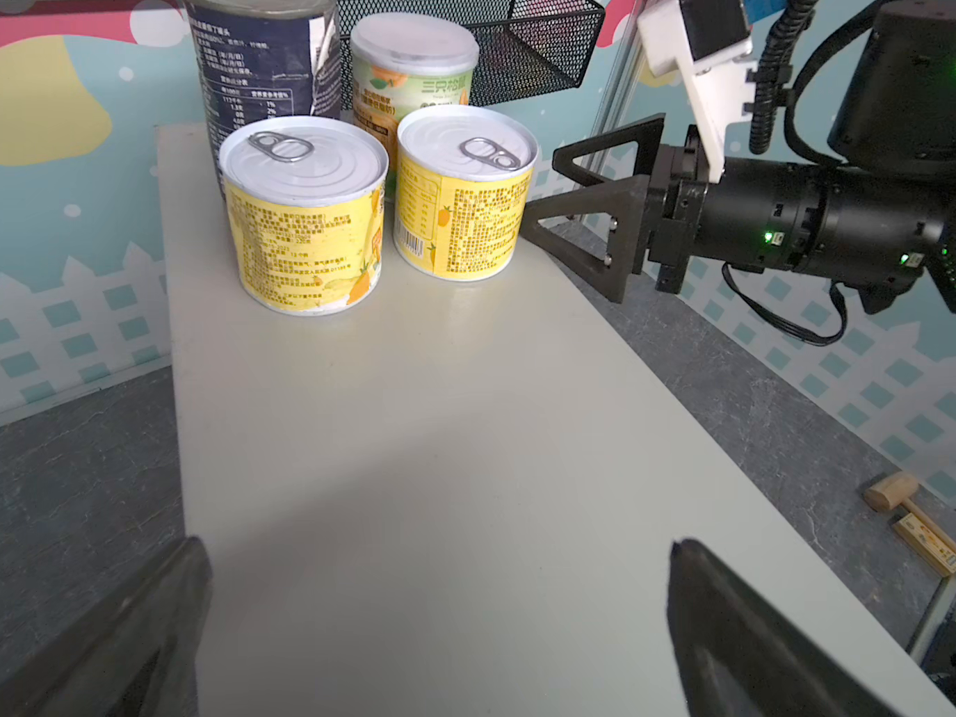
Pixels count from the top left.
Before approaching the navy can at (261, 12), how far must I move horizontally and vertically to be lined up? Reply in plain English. Jog 75mm to the left and 102mm up.
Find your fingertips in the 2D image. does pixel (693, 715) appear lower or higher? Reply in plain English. Pixel (693, 715) is lower in the 2D image.
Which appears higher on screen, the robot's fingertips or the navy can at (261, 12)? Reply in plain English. The navy can at (261, 12) is higher in the frame.
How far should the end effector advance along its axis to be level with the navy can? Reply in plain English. Approx. 181mm.
